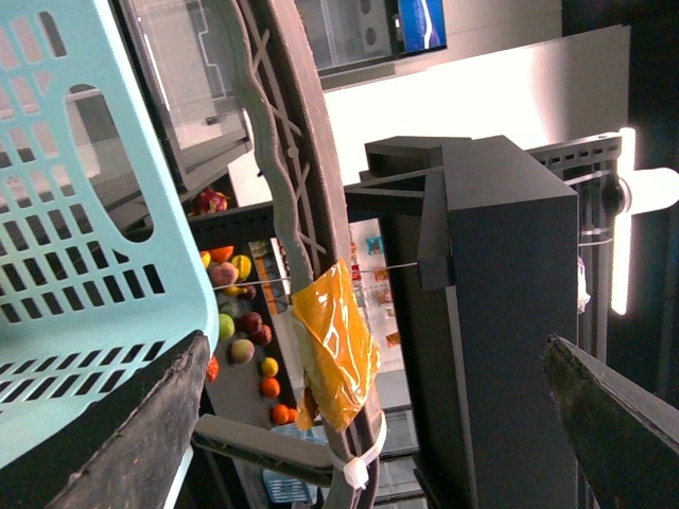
(1) How far apart are the spot at (79, 493) and the pale teal plastic basket near (75, 233) in real space, point to point?
A. 27.8 cm
B. 16.0 cm
Solution: A. 27.8 cm
(2) Find the distance between the pale teal plastic basket near (75, 233) and the camera.
A. 20.3 cm
B. 41.4 cm
C. 29.0 cm
Solution: C. 29.0 cm
(3) How far into the scene is the spot at (143, 332), counting from the camera?
A. 98.3 cm
B. 54.7 cm
C. 30.4 cm
D. 176.8 cm
Solution: C. 30.4 cm
